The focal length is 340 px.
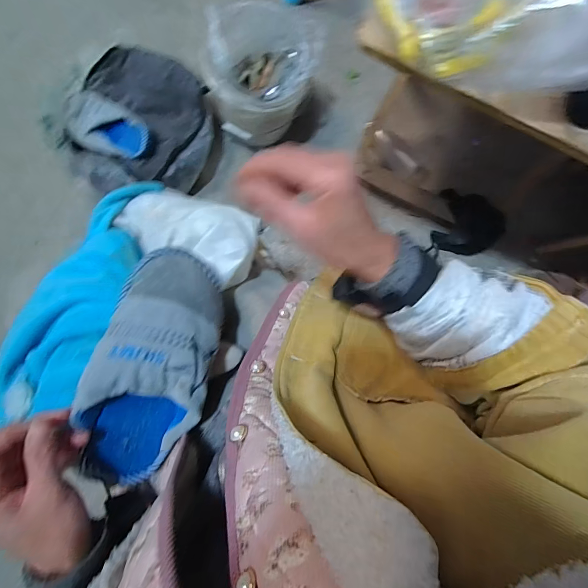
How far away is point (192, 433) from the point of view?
343 mm

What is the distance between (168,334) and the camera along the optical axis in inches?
12.43

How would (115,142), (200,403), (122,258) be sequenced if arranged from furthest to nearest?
(115,142)
(122,258)
(200,403)

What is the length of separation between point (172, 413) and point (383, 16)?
1.649 ft

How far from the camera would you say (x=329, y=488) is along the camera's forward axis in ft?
0.504

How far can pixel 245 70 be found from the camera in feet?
2.886

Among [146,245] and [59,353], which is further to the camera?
[146,245]

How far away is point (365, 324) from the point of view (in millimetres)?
398

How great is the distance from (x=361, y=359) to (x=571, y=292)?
76.8 cm

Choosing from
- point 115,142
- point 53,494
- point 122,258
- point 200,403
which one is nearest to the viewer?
point 53,494

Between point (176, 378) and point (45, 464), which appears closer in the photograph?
point (45, 464)

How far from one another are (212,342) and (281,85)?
28.93 inches

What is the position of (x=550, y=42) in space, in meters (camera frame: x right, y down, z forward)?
(0.279, -0.274, 0.372)

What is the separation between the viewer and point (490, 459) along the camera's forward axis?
155 millimetres

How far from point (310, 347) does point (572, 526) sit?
258mm

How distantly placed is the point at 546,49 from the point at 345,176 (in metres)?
0.347

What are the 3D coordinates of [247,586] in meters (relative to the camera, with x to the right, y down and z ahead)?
(-0.023, 0.147, 0.172)

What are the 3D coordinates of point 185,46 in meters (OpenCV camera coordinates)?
(-0.298, -0.680, 0.937)

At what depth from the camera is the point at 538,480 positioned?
139mm

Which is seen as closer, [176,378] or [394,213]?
[176,378]

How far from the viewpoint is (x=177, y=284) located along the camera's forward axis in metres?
0.335

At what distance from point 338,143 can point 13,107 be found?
0.904 meters

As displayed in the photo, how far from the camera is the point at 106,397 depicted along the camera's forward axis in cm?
30.0
